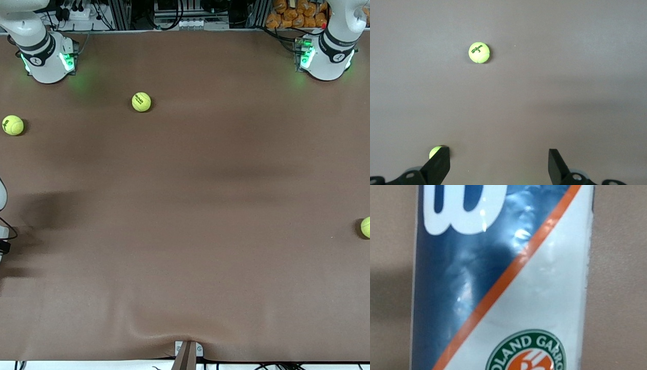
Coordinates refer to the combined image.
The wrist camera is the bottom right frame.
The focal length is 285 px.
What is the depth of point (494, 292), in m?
0.09
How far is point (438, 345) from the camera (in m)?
0.10
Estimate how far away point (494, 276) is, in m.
0.09
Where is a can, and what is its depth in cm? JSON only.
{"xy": [499, 273], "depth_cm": 9.4}
